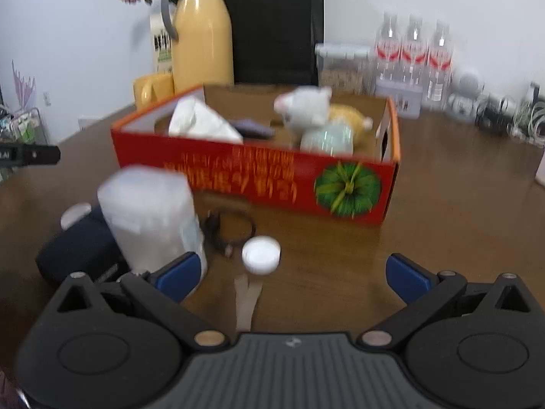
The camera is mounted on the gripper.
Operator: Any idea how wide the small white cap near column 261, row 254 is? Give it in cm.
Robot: About 3.1 centimetres.
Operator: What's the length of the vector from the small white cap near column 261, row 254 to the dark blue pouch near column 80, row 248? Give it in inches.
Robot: About 5.9 inches.
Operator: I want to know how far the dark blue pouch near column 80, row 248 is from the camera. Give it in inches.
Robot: About 6.9 inches.
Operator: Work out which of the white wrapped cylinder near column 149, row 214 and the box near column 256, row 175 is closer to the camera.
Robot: The white wrapped cylinder.
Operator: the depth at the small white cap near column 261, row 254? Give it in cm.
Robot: About 21.8 centimetres.
